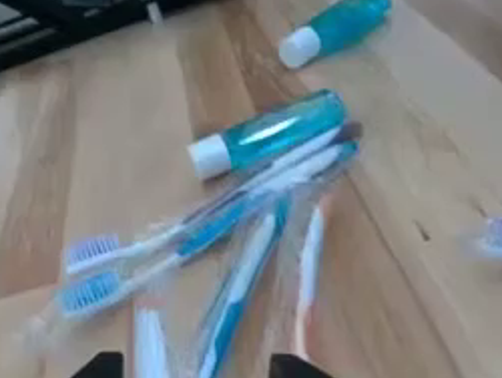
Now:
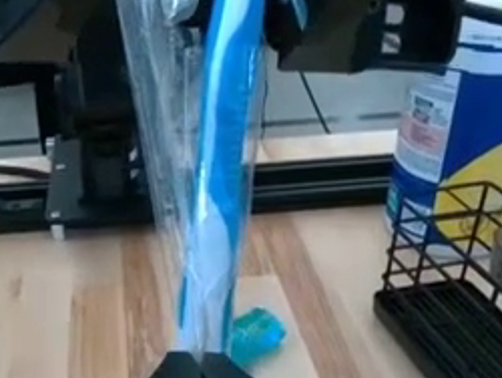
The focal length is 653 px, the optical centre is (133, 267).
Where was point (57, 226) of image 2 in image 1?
[152, 5]
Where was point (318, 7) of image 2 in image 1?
moved
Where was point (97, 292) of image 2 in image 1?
[201, 41]
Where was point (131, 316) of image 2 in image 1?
[237, 44]
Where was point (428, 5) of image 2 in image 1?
moved
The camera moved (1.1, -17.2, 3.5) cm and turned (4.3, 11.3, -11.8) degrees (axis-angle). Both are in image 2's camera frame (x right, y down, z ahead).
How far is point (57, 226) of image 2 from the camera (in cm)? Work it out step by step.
In image 1: (152, 5)
Lens distortion: small
With the camera's turn undone = (152, 5) rotated by (-4.3, -11.3, 11.8) degrees = (72, 55)
Disparity in y = 55 - 226 = -171 px
Pixels from centre = 55 - 267 = -212 px
Depth = (focal length · move down - pixels from centre · move ahead) / disparity = (653 · (-17.2) - (-212) · 3.5) / (-171) = (-11231.6 - (-742)) / (-171) = -10489.6 / (-171) = 61.3 cm
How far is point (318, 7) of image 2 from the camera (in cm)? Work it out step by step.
In image 1: it moved, so can't triangulate
Depth by eye ≈ 14.4 cm
